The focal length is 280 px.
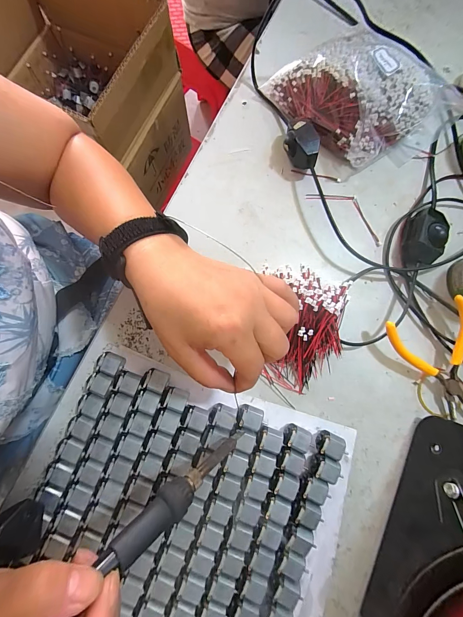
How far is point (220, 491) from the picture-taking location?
0.263 meters

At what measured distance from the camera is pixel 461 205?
314 mm

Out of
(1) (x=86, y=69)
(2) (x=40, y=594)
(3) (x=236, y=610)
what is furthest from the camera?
(1) (x=86, y=69)

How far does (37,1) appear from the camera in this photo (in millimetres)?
430

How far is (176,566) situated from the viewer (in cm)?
25.5

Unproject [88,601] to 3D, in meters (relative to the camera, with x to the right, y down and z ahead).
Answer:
(-0.069, 0.141, 0.152)

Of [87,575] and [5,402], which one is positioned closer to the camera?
[87,575]

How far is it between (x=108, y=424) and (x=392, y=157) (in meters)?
0.413

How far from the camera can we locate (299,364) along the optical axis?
0.285 meters

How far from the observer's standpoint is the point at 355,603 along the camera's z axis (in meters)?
0.267

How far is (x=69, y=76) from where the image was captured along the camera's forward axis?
516mm

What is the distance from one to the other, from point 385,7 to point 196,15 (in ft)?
1.261

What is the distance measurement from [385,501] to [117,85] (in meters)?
0.555

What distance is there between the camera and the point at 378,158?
0.317m

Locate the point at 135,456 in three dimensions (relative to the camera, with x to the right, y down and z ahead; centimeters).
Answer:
(-8.5, 12.8, 26.5)

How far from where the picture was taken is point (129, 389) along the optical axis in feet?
0.885

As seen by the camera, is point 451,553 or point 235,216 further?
point 235,216

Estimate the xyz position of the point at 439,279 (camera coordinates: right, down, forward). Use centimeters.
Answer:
(22.7, -3.5, 30.7)

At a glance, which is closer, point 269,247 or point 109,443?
point 109,443

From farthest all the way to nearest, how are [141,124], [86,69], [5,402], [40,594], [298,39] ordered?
[86,69] > [141,124] > [298,39] > [5,402] > [40,594]

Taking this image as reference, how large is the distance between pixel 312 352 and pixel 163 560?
0.214 meters

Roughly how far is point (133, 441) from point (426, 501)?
9.82 inches

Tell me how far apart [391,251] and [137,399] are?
11.87 inches
